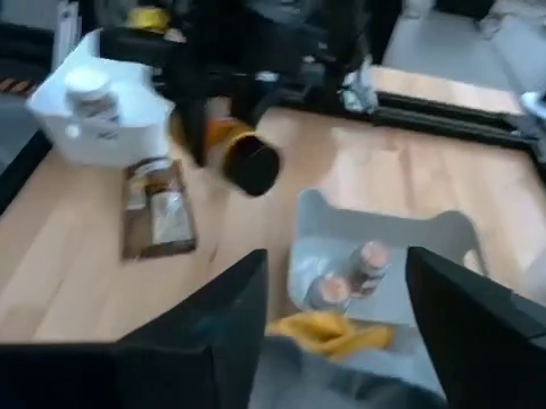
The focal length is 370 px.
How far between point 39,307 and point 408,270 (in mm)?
374

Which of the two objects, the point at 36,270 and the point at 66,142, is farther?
the point at 66,142

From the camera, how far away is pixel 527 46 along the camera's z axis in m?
3.141

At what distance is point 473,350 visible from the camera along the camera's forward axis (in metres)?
0.069

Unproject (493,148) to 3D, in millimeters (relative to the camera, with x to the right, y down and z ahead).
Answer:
(379, -97, 607)

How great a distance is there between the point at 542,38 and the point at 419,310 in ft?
14.063

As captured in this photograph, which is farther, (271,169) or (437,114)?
(437,114)

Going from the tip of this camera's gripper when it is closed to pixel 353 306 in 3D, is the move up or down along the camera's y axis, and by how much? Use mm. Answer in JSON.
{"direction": "down", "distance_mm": 91}

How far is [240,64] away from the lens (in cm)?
27.6

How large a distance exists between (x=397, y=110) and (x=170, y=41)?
0.484 m

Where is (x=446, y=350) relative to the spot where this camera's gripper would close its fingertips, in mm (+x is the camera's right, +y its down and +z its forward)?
(21, 14, -28)

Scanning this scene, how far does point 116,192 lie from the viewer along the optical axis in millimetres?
455

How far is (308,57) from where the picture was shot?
0.856ft

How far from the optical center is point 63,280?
1.247 feet

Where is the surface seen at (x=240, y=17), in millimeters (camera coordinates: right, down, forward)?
(-22, -132, 261)

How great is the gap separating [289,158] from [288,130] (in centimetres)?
6.3

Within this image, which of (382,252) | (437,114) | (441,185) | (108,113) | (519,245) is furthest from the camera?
(437,114)

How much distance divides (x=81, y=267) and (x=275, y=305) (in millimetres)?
203

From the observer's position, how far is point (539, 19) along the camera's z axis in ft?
11.019

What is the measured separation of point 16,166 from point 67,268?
163 millimetres

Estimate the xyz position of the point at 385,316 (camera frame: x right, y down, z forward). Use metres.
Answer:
(0.121, 0.121, 0.390)

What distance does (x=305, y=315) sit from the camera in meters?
0.293

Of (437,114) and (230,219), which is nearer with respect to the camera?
(230,219)

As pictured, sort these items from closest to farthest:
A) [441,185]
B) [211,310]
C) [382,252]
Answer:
[211,310] → [382,252] → [441,185]

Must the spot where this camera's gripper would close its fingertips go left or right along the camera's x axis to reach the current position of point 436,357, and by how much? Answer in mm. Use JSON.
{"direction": "right", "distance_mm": 21}

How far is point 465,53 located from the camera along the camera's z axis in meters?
2.912

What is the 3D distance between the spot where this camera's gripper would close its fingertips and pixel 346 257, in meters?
0.331
